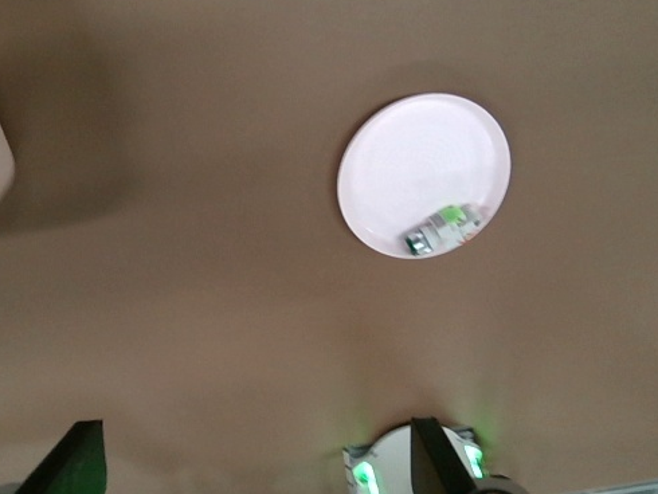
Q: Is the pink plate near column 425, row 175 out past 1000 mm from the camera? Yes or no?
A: no
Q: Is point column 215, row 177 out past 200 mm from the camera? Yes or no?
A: yes
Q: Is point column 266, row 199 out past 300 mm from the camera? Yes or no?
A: yes
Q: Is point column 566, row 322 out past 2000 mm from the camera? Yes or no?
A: no
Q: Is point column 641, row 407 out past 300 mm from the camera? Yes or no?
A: yes
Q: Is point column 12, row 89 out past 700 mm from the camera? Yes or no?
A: no
